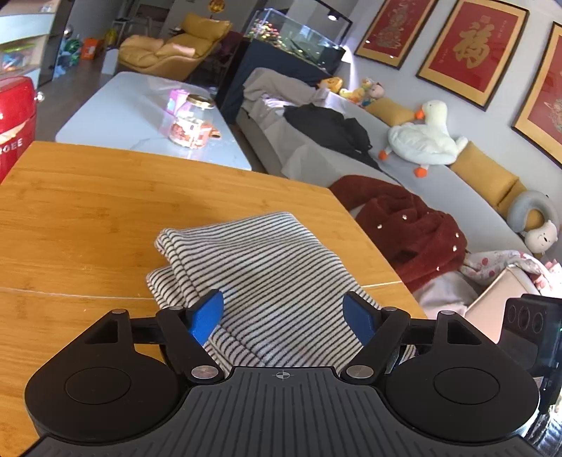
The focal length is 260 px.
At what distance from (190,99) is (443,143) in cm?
145.2

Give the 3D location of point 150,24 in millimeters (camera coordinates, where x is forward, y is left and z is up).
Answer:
(2942, 2182, 3473)

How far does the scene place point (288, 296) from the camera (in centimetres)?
16.9

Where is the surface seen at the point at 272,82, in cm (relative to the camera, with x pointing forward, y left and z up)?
(205.7, 7.9, 132.7)

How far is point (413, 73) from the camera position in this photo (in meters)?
1.64

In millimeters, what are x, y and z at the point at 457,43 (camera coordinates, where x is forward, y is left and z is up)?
(1258, -1331, 1433)

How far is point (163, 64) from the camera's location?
5.287 ft

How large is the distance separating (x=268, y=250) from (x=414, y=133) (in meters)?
1.64

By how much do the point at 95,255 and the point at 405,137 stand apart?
1670 millimetres

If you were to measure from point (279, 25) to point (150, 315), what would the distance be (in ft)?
8.78

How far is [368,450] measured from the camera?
0.04 m

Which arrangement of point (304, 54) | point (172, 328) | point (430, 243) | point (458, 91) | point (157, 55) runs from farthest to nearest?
point (304, 54) > point (157, 55) > point (458, 91) > point (430, 243) > point (172, 328)

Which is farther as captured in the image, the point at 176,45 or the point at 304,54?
the point at 304,54

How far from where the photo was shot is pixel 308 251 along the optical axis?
209 millimetres

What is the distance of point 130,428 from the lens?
3.7cm

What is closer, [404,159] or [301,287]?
[301,287]

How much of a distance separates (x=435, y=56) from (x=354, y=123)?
108.8 centimetres

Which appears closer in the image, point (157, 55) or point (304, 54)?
point (157, 55)

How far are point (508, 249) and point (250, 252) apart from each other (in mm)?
1338

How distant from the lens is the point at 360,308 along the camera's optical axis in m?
0.12

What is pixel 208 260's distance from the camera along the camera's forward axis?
15.9 cm

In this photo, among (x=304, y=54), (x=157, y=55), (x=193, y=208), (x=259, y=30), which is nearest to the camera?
(x=193, y=208)

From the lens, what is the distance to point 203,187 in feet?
1.18
